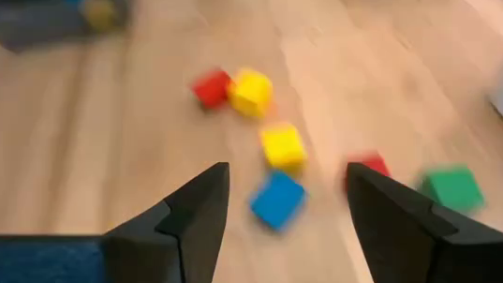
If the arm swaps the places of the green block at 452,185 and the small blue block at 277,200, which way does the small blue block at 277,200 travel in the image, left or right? right
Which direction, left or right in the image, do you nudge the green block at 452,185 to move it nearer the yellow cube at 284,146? left
